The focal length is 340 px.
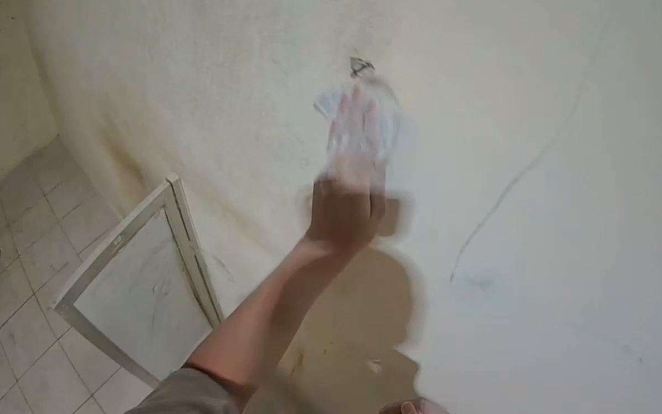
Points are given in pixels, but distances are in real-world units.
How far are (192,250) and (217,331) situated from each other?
2.111 ft

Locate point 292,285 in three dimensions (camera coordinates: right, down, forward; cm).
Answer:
(-4.1, 8.5, 36.4)

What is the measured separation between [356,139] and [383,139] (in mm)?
28

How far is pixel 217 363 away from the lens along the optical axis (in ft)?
1.196

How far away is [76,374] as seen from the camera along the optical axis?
1.049 m

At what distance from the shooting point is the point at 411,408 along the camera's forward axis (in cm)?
35.6

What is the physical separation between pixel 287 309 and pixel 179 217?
23.67 inches

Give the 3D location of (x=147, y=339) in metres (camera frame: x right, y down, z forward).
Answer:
(-0.553, 0.386, 0.859)

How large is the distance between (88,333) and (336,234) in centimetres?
64.6

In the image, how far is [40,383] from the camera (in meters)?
0.933

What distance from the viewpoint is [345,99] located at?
0.351 m

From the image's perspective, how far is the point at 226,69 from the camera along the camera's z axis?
45.7 centimetres

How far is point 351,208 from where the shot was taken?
1.141 feet

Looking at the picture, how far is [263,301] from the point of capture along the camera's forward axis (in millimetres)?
369

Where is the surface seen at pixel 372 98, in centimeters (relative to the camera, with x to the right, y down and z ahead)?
(4.2, -11.0, 33.0)

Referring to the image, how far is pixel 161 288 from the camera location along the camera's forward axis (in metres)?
0.876
